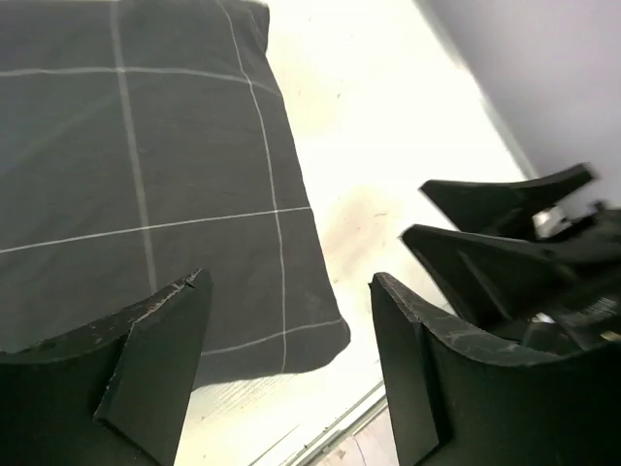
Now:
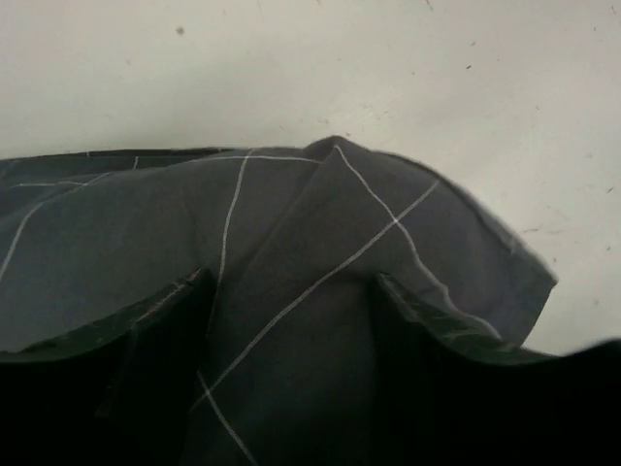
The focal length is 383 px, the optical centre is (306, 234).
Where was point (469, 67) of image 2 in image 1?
[337, 98]
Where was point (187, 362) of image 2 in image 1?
on the gripper
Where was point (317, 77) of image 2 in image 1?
hidden
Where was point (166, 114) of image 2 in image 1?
hidden
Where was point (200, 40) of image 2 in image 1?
hidden
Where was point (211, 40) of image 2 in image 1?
hidden
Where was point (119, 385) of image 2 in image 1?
on the gripper
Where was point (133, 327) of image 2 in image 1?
on the gripper
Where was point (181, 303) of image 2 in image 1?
on the gripper
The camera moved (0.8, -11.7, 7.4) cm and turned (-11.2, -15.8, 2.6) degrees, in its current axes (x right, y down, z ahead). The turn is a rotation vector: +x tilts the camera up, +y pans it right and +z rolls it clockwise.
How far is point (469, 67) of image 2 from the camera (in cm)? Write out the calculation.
Match in image 1: (337, 98)
Lens distortion: small
With the camera's turn undone = (337, 98) rotated by (11.2, 15.8, -2.6) degrees = (449, -11)
Shift in y = -11 - 67 = -78 px
Pixels from centre = -11 - 234 = -245 px
Depth = (focal length · move down - pixels from centre · move ahead) / shift = (383 · (-11.7) - (-245) · 7.4) / (-78) = (-4481.1 - (-1813)) / (-78) = -2668.1 / (-78) = 34.2 cm
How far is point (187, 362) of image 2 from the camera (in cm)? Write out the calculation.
Match in image 1: it moves with the camera, so can't triangulate
Depth ≈ 11.9 cm
